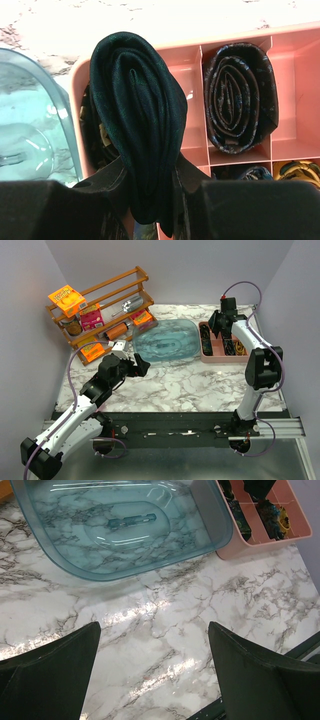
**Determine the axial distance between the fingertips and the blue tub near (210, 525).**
0.349 m

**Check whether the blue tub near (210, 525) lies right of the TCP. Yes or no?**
yes

